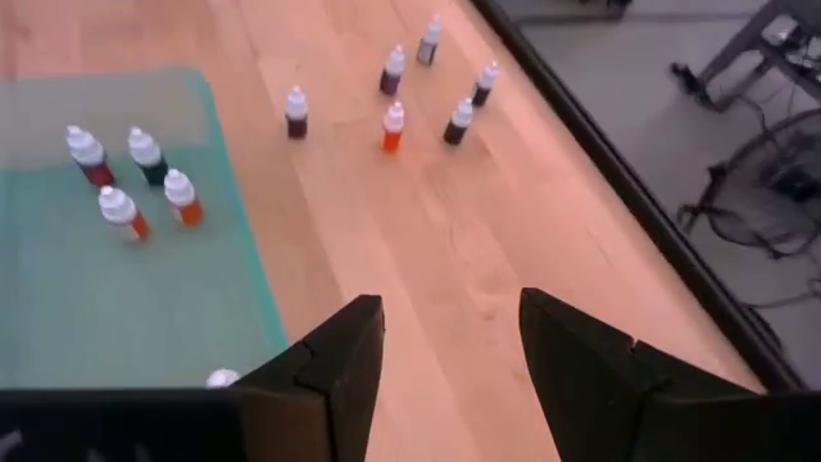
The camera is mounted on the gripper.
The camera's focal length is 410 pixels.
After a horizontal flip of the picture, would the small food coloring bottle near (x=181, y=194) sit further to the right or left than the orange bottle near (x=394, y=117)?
Right.
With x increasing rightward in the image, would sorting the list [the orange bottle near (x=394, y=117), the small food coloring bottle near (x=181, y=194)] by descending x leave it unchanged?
Yes.
